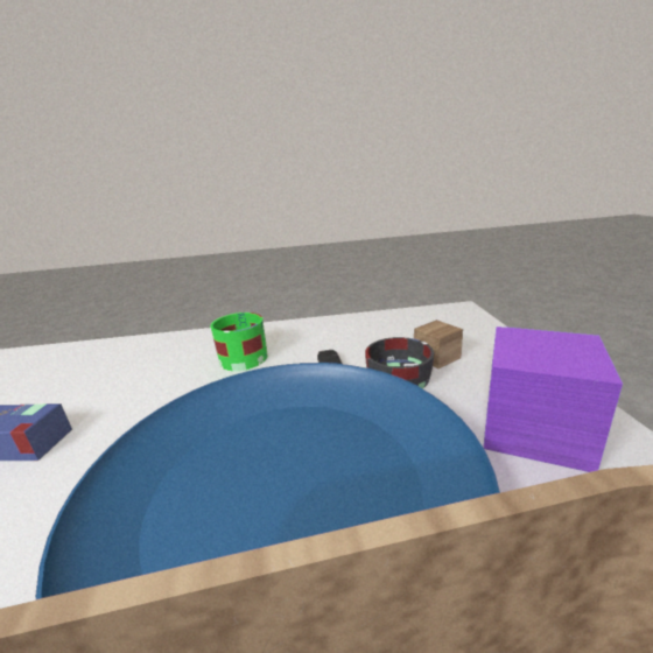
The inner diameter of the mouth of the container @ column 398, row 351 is 0.047 m.
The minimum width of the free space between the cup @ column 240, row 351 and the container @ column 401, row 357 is 0.095 m.
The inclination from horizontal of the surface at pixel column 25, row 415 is 0 degrees.
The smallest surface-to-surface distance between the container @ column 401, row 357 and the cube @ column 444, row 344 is 0.006 m.
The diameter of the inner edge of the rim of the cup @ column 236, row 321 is 0.042 m.
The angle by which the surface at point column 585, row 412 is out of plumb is 0 degrees.
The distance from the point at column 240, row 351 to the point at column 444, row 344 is 0.169 m.
